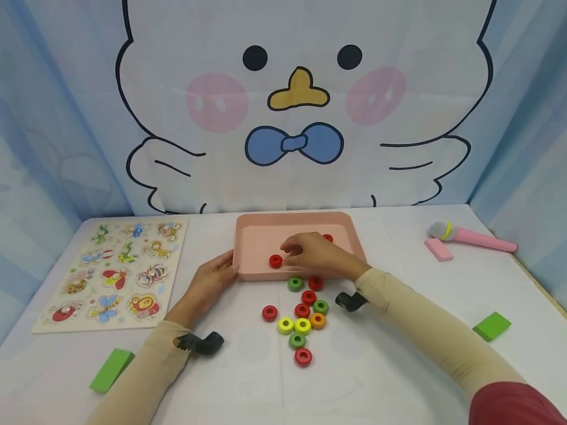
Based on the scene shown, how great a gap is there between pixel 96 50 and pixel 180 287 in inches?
18.64

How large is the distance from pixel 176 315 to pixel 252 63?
47.3 centimetres

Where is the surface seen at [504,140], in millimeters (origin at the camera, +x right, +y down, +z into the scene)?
(490, -176, 655)

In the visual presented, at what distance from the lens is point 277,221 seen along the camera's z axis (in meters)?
0.656

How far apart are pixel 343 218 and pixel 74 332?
577mm

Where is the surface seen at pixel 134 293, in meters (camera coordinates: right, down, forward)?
(-0.286, 0.172, 0.540)

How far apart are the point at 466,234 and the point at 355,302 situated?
355mm

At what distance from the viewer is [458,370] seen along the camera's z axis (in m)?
0.366

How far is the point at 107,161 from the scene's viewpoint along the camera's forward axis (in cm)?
59.1

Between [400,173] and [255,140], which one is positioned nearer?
[255,140]

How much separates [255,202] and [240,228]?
113 millimetres

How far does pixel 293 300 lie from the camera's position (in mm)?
545

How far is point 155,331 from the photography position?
1.396ft

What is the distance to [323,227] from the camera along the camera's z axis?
663 mm

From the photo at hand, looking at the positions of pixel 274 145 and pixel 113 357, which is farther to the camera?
pixel 274 145

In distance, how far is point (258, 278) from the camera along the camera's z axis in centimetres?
56.6

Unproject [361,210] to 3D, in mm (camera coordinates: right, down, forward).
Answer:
(202, -4, 755)

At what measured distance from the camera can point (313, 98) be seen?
0.562m

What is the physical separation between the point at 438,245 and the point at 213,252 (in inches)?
19.76

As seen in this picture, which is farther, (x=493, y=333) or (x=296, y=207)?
(x=296, y=207)

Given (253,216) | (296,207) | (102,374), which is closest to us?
(102,374)

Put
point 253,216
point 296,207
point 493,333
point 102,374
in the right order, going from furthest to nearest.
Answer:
point 296,207, point 253,216, point 493,333, point 102,374

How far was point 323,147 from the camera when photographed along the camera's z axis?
635 millimetres
